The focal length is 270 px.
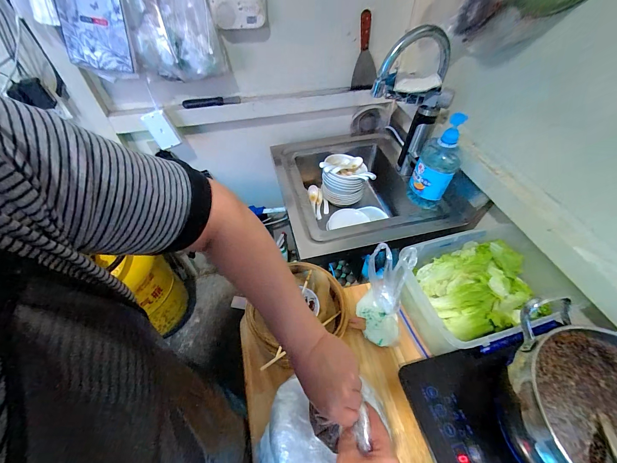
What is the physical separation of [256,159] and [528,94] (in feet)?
2.667

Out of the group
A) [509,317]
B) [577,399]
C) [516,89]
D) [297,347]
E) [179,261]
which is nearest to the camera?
[297,347]

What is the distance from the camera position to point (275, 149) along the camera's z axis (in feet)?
3.214

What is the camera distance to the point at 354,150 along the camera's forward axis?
1.066 meters

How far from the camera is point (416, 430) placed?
48.0cm

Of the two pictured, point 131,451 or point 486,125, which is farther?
point 486,125

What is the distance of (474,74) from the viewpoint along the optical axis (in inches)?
27.46

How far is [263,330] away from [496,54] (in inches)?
30.71

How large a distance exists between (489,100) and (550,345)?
571mm

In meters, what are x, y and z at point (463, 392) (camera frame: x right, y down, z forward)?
(0.281, 0.291, 0.493)

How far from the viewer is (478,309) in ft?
1.807

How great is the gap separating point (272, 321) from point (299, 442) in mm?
185

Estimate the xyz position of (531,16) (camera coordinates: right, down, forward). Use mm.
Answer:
(418, -403, 510)

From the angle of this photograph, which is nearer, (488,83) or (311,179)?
(488,83)

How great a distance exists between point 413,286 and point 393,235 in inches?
9.32

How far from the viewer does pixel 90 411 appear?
14.9cm

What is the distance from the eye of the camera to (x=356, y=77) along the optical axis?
1.118 metres

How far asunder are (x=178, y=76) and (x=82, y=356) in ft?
2.454

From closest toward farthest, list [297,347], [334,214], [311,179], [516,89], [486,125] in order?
[297,347] → [516,89] → [486,125] → [334,214] → [311,179]

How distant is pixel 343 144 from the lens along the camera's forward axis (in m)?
1.044

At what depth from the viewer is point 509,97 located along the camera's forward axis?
25.39 inches

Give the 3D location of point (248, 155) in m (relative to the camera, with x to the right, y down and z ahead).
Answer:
(-0.232, -0.294, 1.050)

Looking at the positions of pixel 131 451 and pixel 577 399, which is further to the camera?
pixel 577 399
